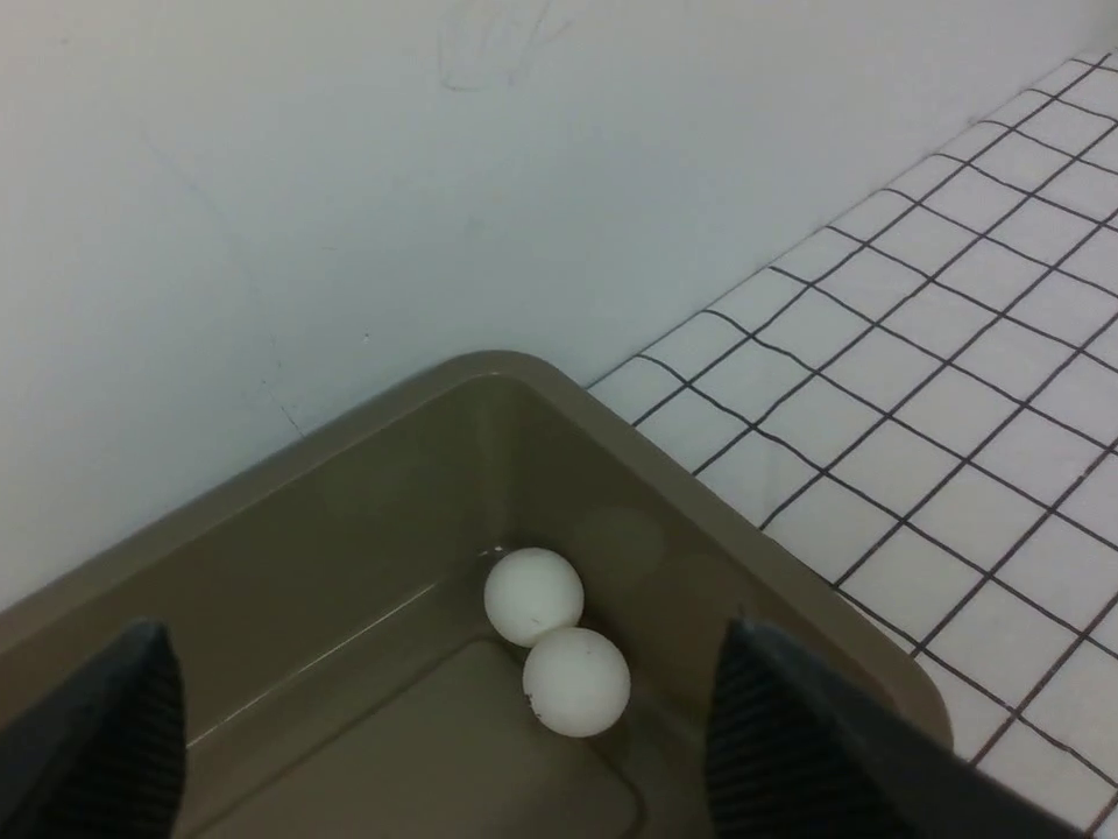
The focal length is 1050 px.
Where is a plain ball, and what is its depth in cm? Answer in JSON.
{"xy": [535, 586], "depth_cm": 41.0}
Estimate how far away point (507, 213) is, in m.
0.419
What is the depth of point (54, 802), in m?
0.081
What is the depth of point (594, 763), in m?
0.398
